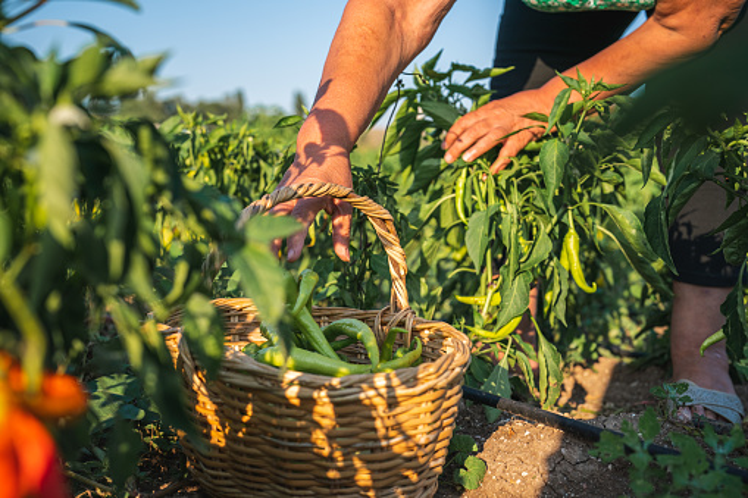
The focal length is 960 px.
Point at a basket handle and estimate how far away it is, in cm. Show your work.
Position in the image: (365, 209)
Endpoints: (279, 187), (406, 265)
Size in pixels = sqrt((406 - 279)^2 + (265 - 187)^2) = 149 px
Actual size ≈ 17.7 cm
Distance from the camera = focal length * actual size / size in pixels = 960 * 17.7 / 149 = 114.0 cm
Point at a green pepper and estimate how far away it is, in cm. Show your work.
Position in the image: (309, 362)
Endpoints: (256, 354), (371, 370)
Size in pixels = sqrt((371 - 256)^2 + (370 - 354)^2) = 116 px
Actual size ≈ 12.8 cm
Distance from the camera = focal length * actual size / size in pixels = 960 * 12.8 / 116 = 105.9 cm
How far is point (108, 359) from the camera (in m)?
0.862
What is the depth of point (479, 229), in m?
1.285
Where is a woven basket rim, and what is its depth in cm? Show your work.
Position in the image: (316, 378)
Endpoints: (178, 348), (469, 354)
Size in pixels = sqrt((469 - 178)^2 + (354 - 348)^2) = 291 px
Actual size ≈ 29.9 cm
Distance from the camera = focal length * actual size / size in pixels = 960 * 29.9 / 291 = 98.6 cm
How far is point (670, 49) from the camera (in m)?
1.341
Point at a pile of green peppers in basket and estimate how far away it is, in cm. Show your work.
Position in the image: (325, 338)
Endpoints: (260, 323), (419, 362)
Size in pixels = sqrt((419 - 260)^2 + (362 - 323)^2) = 164 px
Actual size ≈ 19.0 cm
Distance from the camera = focal length * actual size / size in pixels = 960 * 19.0 / 164 = 111.2 cm
